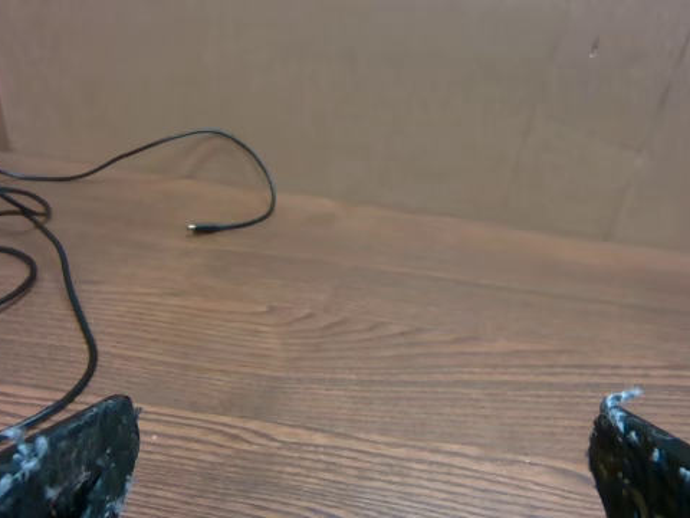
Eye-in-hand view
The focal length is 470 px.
Which one is less deep in the scene, the spot at 509,205 or the plug at 197,228?
The plug at 197,228 is nearer.
Which one is less deep in the scene, the spot at 664,386 or the brown cardboard wall at 486,100?
The spot at 664,386 is nearer.
Which one is less deep in the scene, the spot at 439,455 or the spot at 636,95?
The spot at 439,455 is nearer.
Check: the spot at 312,121 nearer than 0.85 metres to camera? Return a boolean.
True
What's the range from the camera to the spot at 416,69 in metres?
Around 0.543 metres.
What depth would a depth sensor at the camera report for the spot at 618,268 in metres?
Close to 0.536 metres.
what is distance between the plug at 197,228 and the spot at 509,205
I need it in metres.
Just about 0.389 metres.
How far does the brown cardboard wall at 486,100 sit from the spot at 618,268 in metres?
0.255 metres or so.
